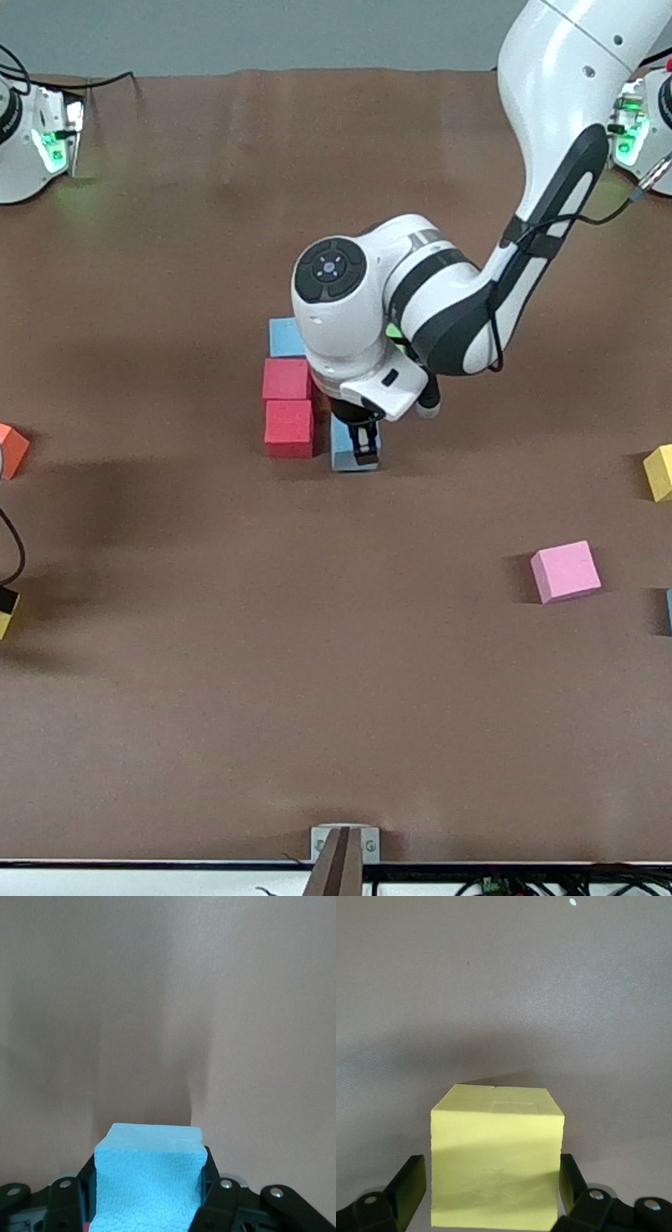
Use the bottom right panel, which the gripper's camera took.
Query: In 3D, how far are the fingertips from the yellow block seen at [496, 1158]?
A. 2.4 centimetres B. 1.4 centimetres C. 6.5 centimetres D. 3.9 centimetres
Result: D. 3.9 centimetres
